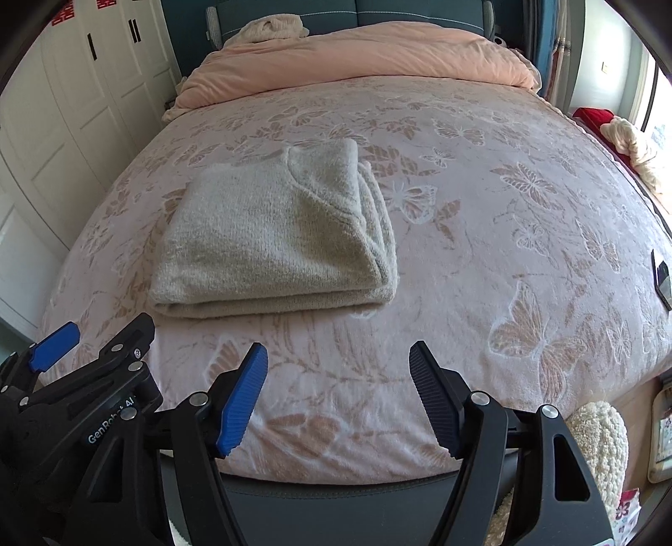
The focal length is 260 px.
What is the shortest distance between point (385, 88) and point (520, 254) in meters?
0.70

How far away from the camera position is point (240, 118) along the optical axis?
58.8 cm

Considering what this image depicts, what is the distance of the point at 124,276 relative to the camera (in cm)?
29.8

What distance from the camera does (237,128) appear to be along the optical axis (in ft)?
1.78

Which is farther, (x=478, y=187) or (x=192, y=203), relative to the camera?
(x=478, y=187)

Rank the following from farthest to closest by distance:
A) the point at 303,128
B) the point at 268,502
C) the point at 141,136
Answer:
the point at 141,136 > the point at 303,128 > the point at 268,502

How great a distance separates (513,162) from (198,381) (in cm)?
61.2

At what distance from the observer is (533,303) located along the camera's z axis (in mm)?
229

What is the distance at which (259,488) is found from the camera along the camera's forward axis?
0.615 feet

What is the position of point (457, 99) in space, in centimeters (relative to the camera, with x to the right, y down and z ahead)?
(37.9, -57.9, 60.7)

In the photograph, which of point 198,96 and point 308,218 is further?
point 198,96

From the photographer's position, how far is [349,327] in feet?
0.77

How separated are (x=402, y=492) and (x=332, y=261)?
0.742ft

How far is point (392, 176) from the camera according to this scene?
36.1cm

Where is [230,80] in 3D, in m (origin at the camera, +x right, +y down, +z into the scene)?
(-0.397, -0.749, 0.686)

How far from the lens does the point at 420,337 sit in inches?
8.91

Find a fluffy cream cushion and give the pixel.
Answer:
(601,445)

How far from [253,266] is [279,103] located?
26.03 inches
